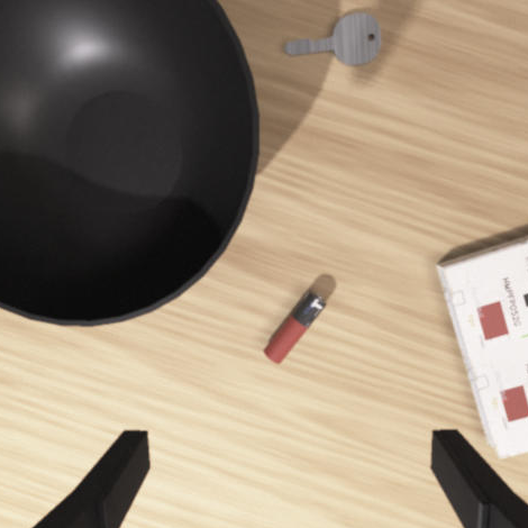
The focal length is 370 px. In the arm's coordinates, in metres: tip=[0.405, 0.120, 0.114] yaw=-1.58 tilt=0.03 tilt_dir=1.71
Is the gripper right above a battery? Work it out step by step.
Battery: pixel (294, 327)
Going straight down, the gripper lands at: (292, 327)
Gap right in the image ≈ 0.001 m
Gap up in the image ≈ 0.000 m
Image right, in the arm's axes = (cos(yaw), sin(yaw)) = (cos(-1.58), sin(-1.58)) = (-0.009, -1.000)
Image up, in the arm's axes = (-sin(yaw), cos(yaw)) = (1.000, -0.009)
Move = gap right * image right + gap up * image up = 0.001 * (-0.009, -1.000) + 0.000 * (1.000, -0.009) = (0.000, -0.001) m
New position = tip + move = (0.405, 0.120) + (0.000, -0.001) = (0.405, 0.119) m
Distance to move = sqrt(0.000^2 + (-0.001)^2) = 0.001 m
Lined up (within 0.02 m)? 0.001 < 0.02, so yes
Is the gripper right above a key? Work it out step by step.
Key: pixel (345, 42)
Going straight down, the gripper lands at: (292, 327)
Gap right in the image ≈ 0.033 m
Gap up in the image ≈ 0.168 m
Image right, in the arm's axes = (cos(yaw), sin(yaw)) = (cos(-1.58), sin(-1.58)) = (-0.009, -1.000)
Image up, in the arm's axes = (-sin(yaw), cos(yaw)) = (1.000, -0.009)
Move = gap right * image right + gap up * image up = 0.033 * (-0.009, -1.000) + 0.168 * (1.000, -0.009) = (0.168, -0.035) m
New position = tip + move = (0.405, 0.120) + (0.168, -0.035) = (0.573, 0.085) m
Distance to move = sqrt(0.168^2 + (-0.035)^2) = 0.172 m
Lined up (within 0.02 m)? 0.172 >= 0.02, so no
